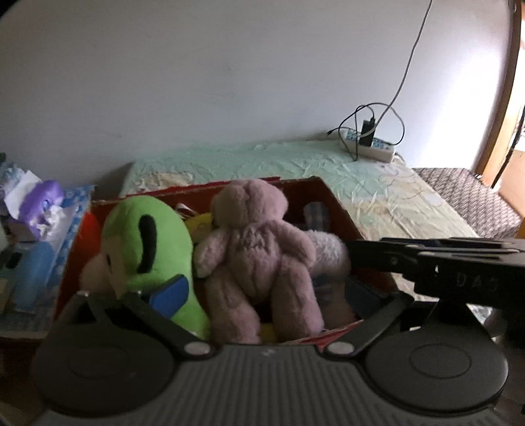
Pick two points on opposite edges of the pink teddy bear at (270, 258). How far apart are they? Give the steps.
Actual size ≈ 9.8 cm
Edges: (195, 267), (315, 254)
Size in the image = √((315 - 195)² + (267 - 254)²) = 121 px
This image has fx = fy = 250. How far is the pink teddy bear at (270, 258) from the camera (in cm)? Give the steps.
Distance = focal length × actual size / size in the image = 250 × 9.8 / 121 = 20.2 cm
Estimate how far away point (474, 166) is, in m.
1.046
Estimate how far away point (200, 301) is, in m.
0.180
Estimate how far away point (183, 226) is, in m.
0.189
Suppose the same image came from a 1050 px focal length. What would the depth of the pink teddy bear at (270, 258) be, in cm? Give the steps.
Distance = focal length × actual size / size in the image = 1050 × 9.8 / 121 = 85.0 cm
